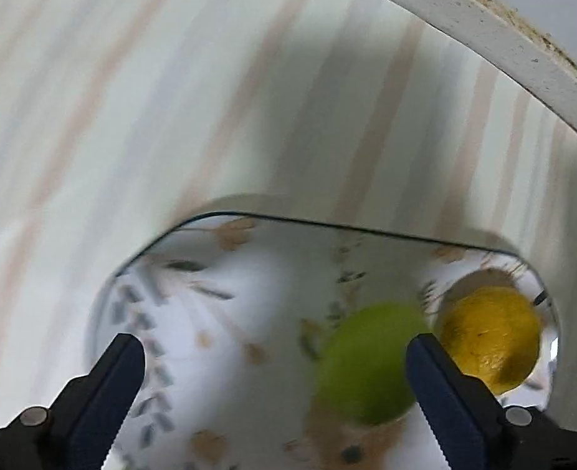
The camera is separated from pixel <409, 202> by 22.3 centimeters.
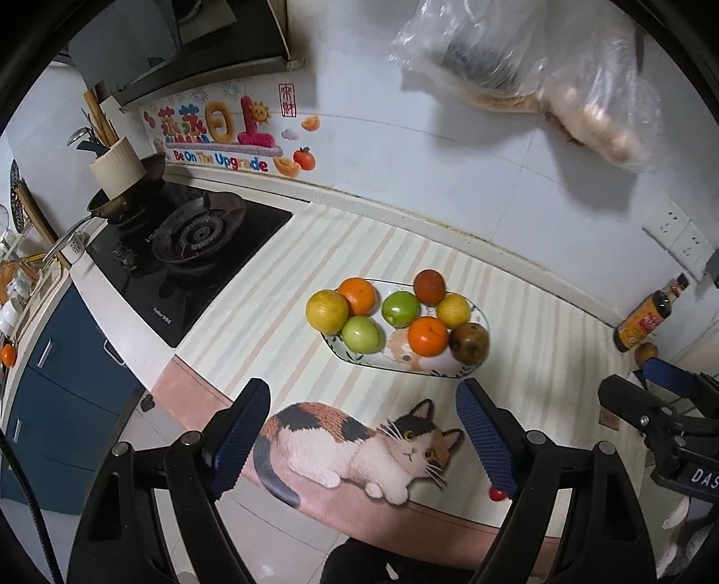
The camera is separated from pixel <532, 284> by 52.4 centimeters.
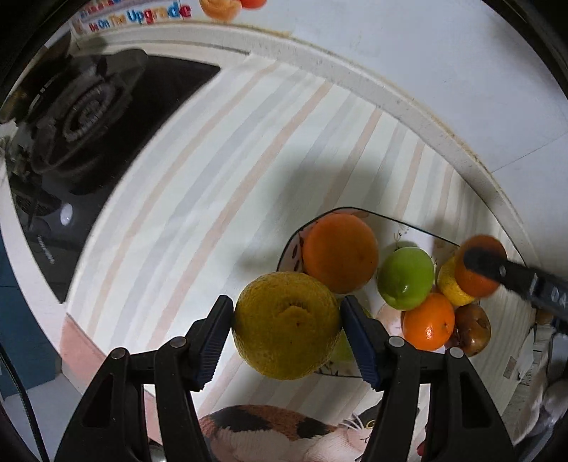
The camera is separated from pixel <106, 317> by 17.5 centimeters.
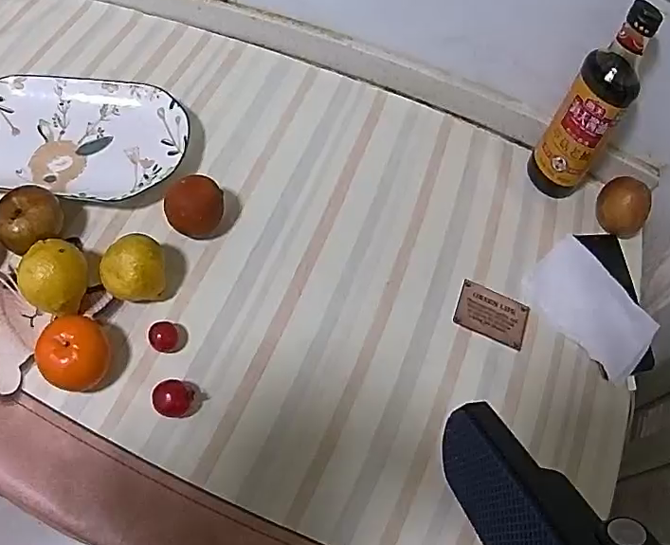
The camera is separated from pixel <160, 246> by 52.8 centimeters.
